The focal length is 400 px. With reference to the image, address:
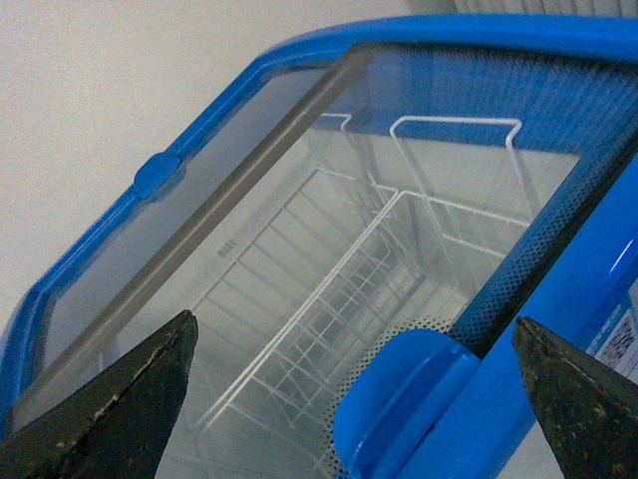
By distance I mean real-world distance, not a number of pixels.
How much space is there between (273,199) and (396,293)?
26.1 centimetres

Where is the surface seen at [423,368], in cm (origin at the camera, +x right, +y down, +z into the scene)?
(4.5, 5.3, 17.1)

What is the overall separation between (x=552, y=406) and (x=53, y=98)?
26.34 inches

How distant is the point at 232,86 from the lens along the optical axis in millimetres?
619

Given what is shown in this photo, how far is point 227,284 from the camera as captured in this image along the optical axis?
2.209ft

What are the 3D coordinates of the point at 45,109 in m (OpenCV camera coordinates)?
(-0.380, -0.188, 0.548)

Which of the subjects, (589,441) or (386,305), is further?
(386,305)

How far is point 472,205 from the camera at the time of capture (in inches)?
15.82

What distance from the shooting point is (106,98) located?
579 millimetres

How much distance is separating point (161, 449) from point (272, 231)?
0.61 metres

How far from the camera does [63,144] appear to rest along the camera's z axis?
1.869 feet

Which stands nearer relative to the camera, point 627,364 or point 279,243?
point 627,364

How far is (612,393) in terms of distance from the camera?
7.3cm

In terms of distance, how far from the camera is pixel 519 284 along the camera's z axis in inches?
7.68

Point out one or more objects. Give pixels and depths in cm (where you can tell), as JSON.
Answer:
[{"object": "handle", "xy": [399, 400], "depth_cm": 16.8}, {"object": "white wire basket", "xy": [329, 289]}]

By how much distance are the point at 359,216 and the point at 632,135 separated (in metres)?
0.52

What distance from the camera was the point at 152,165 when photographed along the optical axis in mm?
580

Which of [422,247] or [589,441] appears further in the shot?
[422,247]
